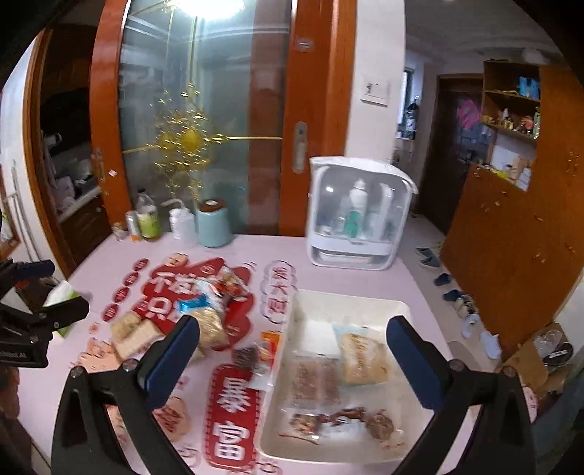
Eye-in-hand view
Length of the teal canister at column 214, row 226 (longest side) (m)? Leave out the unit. 0.153
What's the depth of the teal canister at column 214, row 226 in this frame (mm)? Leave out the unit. 645
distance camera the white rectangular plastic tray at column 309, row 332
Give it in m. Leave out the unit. 0.453
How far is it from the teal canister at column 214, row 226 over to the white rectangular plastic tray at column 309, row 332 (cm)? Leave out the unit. 41.5
